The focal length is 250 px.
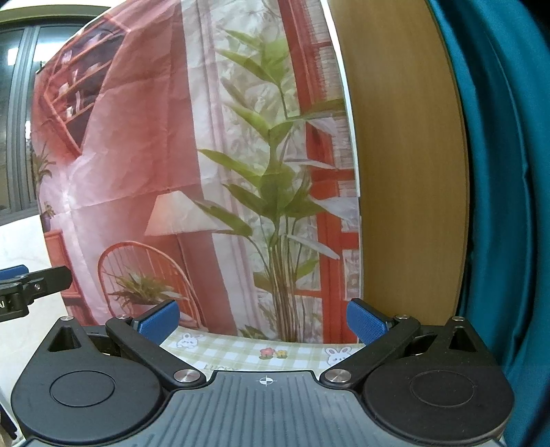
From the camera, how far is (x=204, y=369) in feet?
2.074

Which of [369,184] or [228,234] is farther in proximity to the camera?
[228,234]

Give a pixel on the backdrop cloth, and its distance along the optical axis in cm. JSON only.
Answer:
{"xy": [165, 144], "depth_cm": 65.3}

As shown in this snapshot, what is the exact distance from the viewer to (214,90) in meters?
0.590

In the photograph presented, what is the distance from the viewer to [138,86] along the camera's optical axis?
24.10 inches

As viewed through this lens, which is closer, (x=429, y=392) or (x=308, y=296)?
(x=429, y=392)

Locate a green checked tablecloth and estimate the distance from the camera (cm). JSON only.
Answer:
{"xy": [261, 351], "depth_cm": 70.4}

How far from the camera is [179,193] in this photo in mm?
687

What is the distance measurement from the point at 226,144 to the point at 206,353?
591mm

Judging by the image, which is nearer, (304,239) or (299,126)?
(299,126)

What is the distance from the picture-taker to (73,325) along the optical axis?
0.072 m

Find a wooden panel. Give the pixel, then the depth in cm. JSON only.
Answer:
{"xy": [402, 165], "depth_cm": 57.0}

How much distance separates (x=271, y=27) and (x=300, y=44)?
0.319 ft

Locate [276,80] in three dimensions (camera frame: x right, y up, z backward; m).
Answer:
(0.034, 0.396, -0.558)

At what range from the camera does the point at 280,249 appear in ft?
2.253

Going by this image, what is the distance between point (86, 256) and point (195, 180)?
57.1 cm

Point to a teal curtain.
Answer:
(509, 193)

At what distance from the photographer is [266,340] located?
81.1cm

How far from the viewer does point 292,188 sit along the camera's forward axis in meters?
0.629

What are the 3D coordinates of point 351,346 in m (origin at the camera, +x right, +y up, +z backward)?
(0.255, -0.307, -0.668)

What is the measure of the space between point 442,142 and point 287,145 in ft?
1.334
